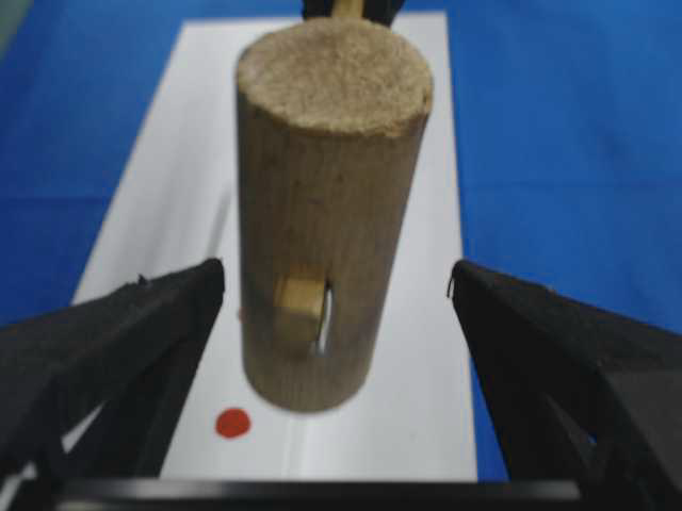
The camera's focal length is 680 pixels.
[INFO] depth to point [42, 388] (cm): 9
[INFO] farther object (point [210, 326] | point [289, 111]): point [210, 326]
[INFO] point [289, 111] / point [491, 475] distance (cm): 24
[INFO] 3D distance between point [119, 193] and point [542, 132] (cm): 30
